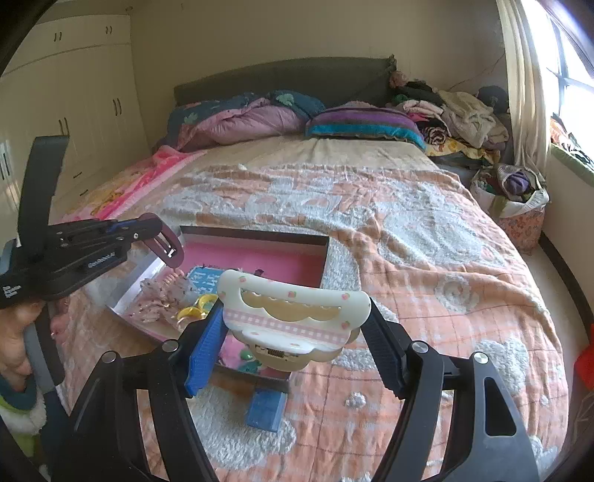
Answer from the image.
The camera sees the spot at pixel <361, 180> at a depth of 0.61 m.
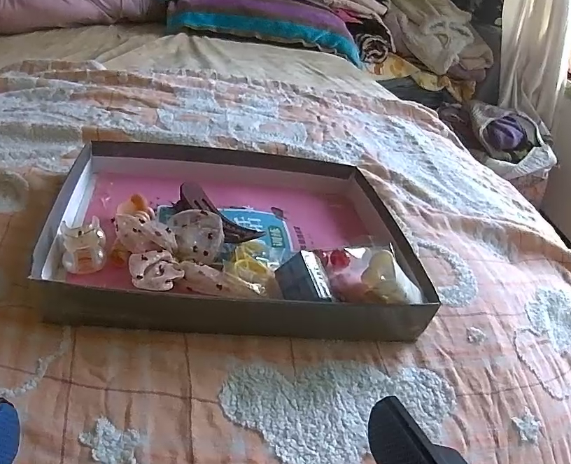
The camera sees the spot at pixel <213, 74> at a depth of 0.79 m.
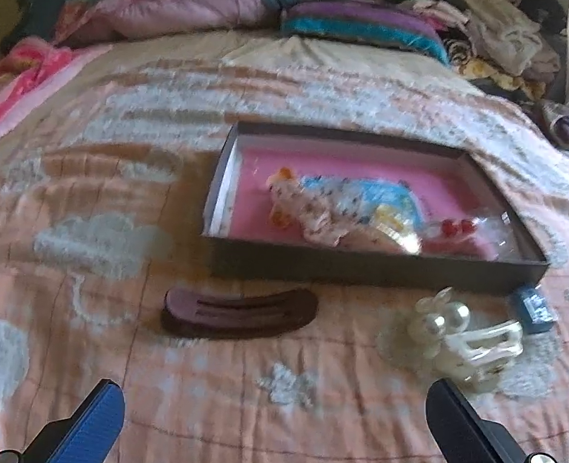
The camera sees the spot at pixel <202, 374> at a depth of 0.22 m.
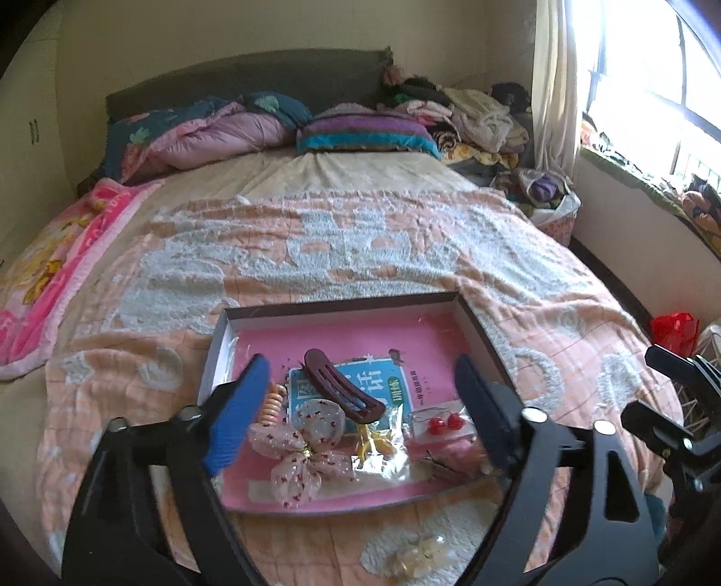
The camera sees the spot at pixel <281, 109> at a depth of 1.00 m.
